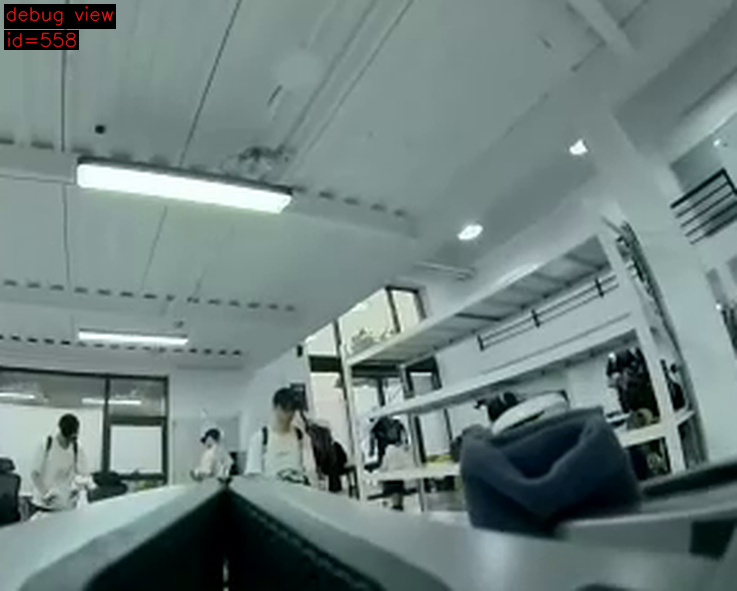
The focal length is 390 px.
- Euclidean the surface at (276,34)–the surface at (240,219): 4.9 ft.
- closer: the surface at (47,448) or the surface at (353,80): The surface at (353,80).
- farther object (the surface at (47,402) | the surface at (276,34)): The surface at (47,402).
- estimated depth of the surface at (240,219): 9.2 ft.
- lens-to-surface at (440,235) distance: 10.6 ft.
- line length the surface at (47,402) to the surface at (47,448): 5.9 ft.
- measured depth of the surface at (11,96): 4.1 ft.
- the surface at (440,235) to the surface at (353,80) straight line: 5.1 ft.
